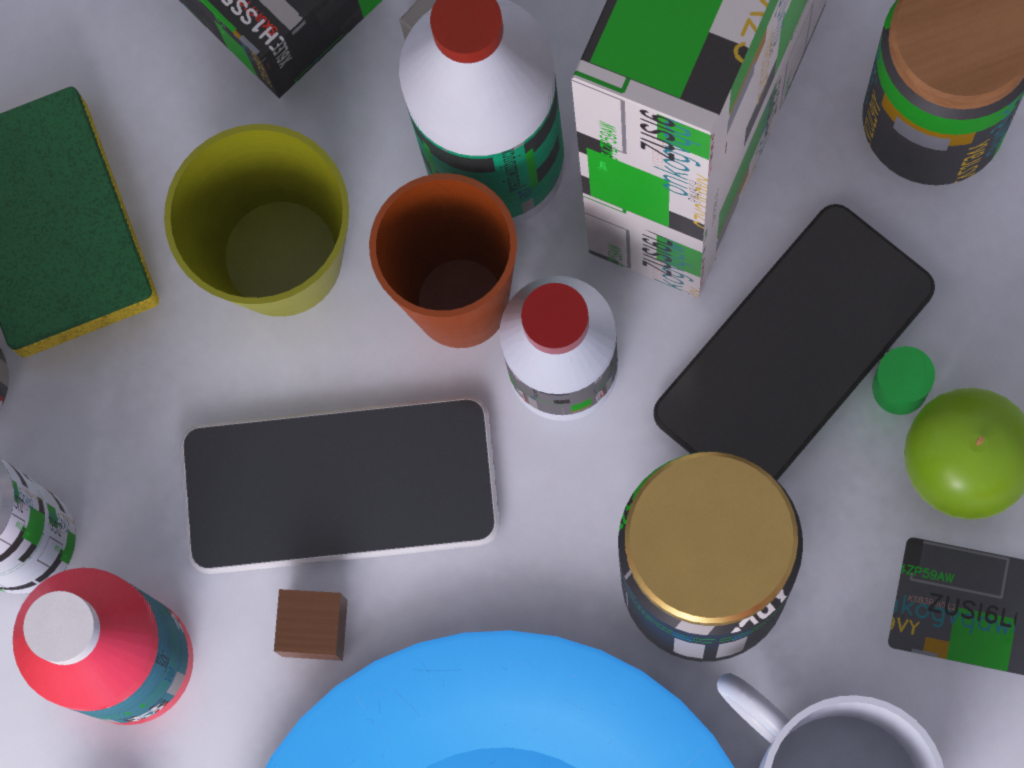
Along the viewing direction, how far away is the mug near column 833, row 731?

1.2 metres.

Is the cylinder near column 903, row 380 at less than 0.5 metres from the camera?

No.

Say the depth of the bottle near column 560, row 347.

1.2 metres.

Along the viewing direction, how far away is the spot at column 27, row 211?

1.3 metres.

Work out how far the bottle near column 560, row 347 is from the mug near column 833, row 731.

0.2 metres.

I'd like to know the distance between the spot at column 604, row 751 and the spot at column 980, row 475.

0.2 metres.

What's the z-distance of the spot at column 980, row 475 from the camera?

1.2 metres.

